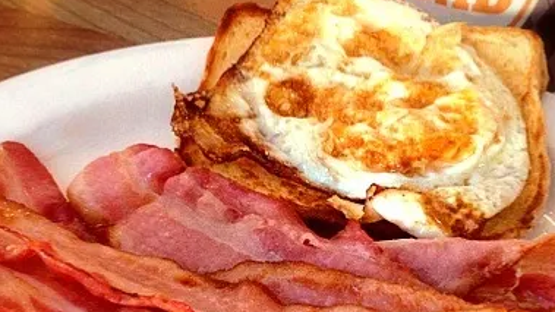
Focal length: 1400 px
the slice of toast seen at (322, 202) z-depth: 0.421 meters.
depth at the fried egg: 0.432 meters.
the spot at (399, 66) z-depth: 0.460 meters.
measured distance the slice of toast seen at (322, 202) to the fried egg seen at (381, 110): 0.036 meters.
